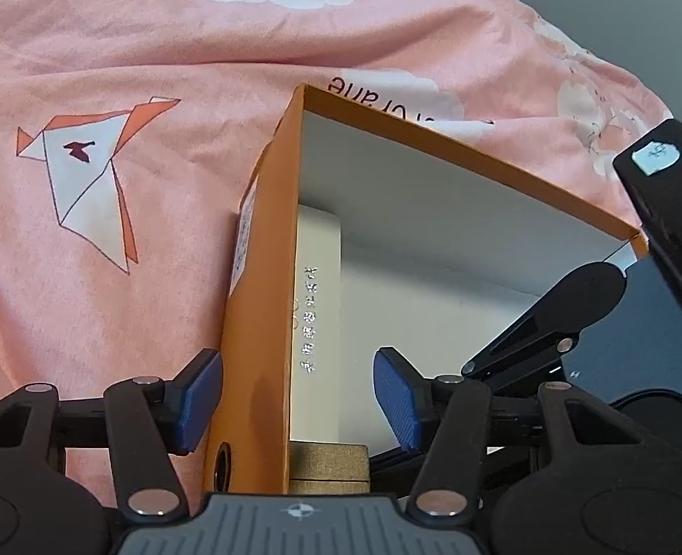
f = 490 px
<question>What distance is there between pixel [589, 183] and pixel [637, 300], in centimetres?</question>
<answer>41.0 centimetres.</answer>
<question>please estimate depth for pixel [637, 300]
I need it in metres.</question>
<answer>0.169 metres.</answer>
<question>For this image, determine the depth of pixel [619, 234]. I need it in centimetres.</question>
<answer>35.2 centimetres.</answer>
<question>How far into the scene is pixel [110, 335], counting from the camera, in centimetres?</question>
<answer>21.9 centimetres.</answer>
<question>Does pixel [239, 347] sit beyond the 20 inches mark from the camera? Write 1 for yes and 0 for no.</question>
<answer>0</answer>
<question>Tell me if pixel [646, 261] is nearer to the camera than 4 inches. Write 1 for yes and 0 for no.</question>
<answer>0</answer>
